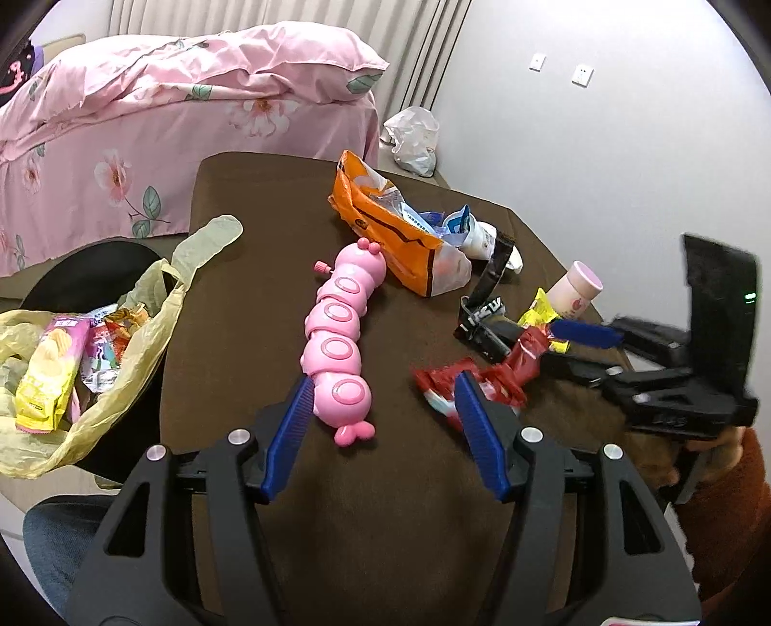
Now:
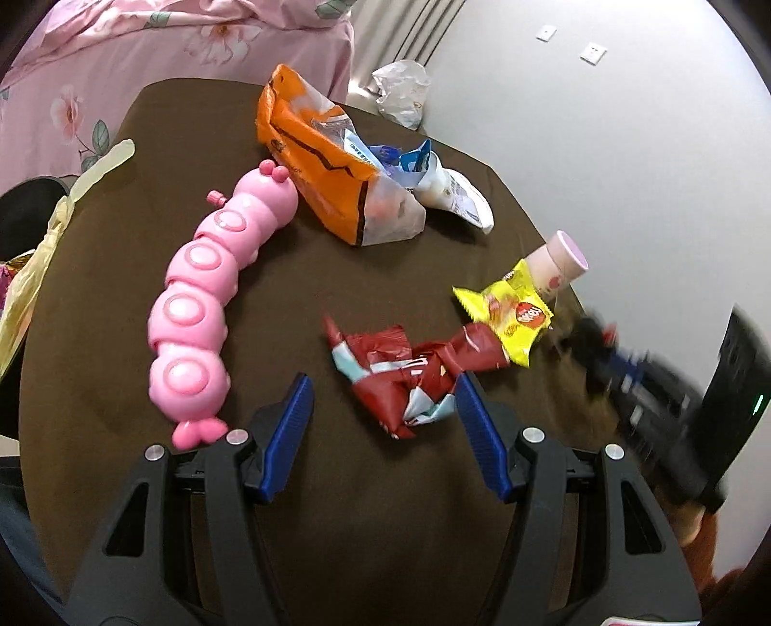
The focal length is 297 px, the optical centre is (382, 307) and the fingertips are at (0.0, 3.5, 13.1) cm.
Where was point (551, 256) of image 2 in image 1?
[571, 283]
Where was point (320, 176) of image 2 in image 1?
[398, 247]
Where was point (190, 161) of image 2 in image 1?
[282, 233]
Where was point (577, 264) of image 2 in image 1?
[592, 286]
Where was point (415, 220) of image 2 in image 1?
[467, 272]
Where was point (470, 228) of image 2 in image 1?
[504, 271]
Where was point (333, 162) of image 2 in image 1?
[408, 236]
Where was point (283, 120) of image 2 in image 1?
[360, 202]
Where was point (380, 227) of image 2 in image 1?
[443, 281]
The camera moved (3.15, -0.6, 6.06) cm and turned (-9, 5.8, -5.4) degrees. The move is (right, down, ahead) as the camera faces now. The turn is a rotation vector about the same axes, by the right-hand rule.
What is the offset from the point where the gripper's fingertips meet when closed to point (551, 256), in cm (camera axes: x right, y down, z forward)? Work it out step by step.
Match in image 1: (571, 283)
Lens distortion: too large to triangulate
Depth: about 24.9 cm
Right of the camera: about 16.3 cm
Down from the camera: about -4.8 cm
Offset = (right, down, depth) - fingertips = (16.3, -4.8, 24.9) - (0.0, 3.5, 13.1) = (16.3, -8.3, 11.8) cm
Between the fingers? no
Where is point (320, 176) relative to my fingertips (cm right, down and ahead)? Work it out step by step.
Match in image 1: (398, 247)
Lens distortion: too large to triangulate
Depth: about 15.6 cm
Right of the camera: about -3.6 cm
Down from the camera: about -7.5 cm
Offset = (right, down, depth) - fingertips = (-3.6, -7.5, 15.6) - (0.0, 3.5, 13.1) = (-3.6, -11.0, 2.5) cm
Between the fingers? no
